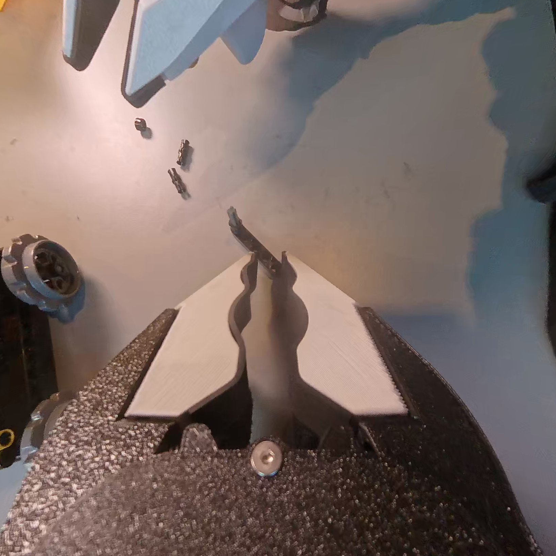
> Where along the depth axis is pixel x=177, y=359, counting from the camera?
approximately 7.6 centimeters
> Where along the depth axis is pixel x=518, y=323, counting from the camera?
approximately 15.5 centimeters
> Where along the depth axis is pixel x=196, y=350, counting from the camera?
approximately 7.9 centimeters
